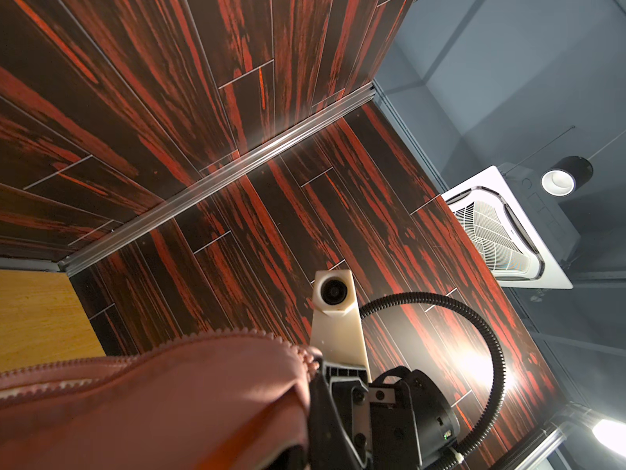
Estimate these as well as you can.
The straight-line distance between the surface at column 357, row 345 and the surface at column 303, row 195 is 566 millimeters.
As the crow flies, the surface at column 272, row 62 to the surface at column 382, row 435 is 523 millimeters.
The camera is separated from the surface at column 382, row 435 by 163 millimeters.
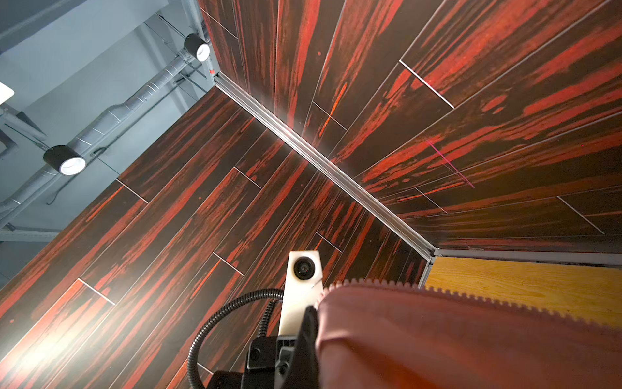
The straight-line distance between the surface at column 136, row 354 and the surface at column 299, row 165 is 660 millimeters.
As the crow flies, the surface at column 493, row 45 to the surface at column 214, row 135 is 717 millimeters.
The camera is separated from the surface at column 181, row 180 by 677 millimeters.
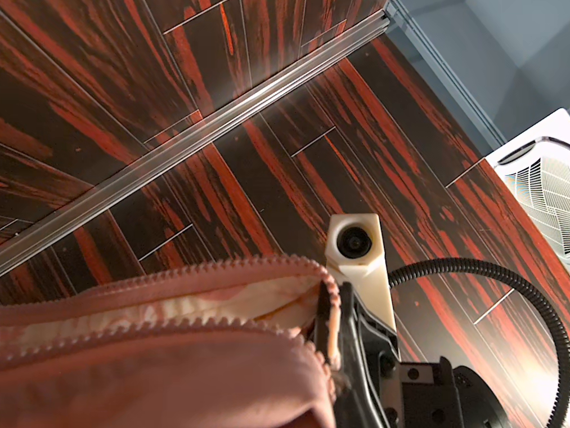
The straight-line distance between the surface at column 366, row 24 and the surface at column 106, row 177 is 584 millimeters.
As the crow flies, the surface at column 147, row 134 to the surface at column 318, row 126 is 319 millimeters.
The camera is separated from the surface at column 196, row 179 by 751 millimeters.
